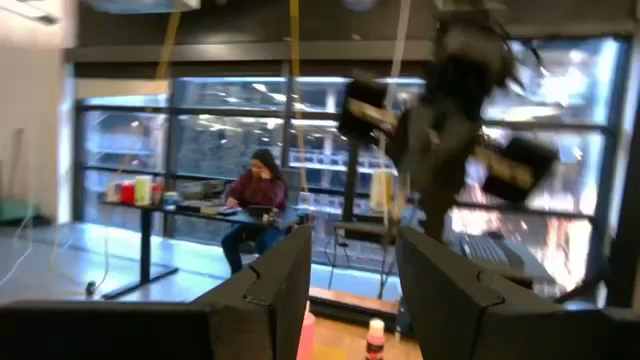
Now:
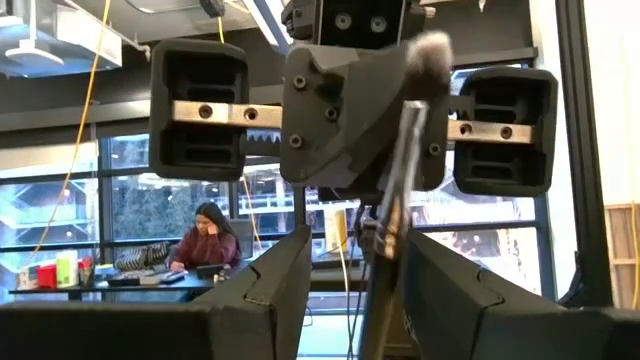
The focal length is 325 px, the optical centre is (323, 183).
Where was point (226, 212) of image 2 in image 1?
[277, 161]
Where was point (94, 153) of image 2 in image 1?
[166, 90]
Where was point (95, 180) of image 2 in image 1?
[161, 116]
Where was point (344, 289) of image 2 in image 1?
[383, 243]
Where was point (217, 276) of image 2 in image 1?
[267, 216]
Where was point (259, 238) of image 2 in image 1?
[305, 189]
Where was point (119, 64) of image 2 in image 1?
[197, 6]
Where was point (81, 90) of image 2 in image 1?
[157, 28]
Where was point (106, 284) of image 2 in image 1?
[173, 208]
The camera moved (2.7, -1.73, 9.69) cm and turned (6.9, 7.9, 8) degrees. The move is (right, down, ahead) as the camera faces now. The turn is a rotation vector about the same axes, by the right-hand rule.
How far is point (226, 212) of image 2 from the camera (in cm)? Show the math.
Same point in image 1: (277, 161)
Lens distortion: small
Corrected for the turn = (277, 161) rotated by (-6.9, -7.9, -8) degrees = (230, 210)
Parallax in x = 230 − 226 = 4 px, too small to triangulate
Depth ≈ 352.8 cm
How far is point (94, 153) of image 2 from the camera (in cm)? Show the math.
Same point in image 1: (166, 90)
Lens distortion: small
Corrected for the turn = (166, 90) rotated by (-6.9, -7.9, -8) degrees = (101, 152)
Parallax in x = 101 − 94 = 7 px, too small to triangulate
Depth ≈ 364.0 cm
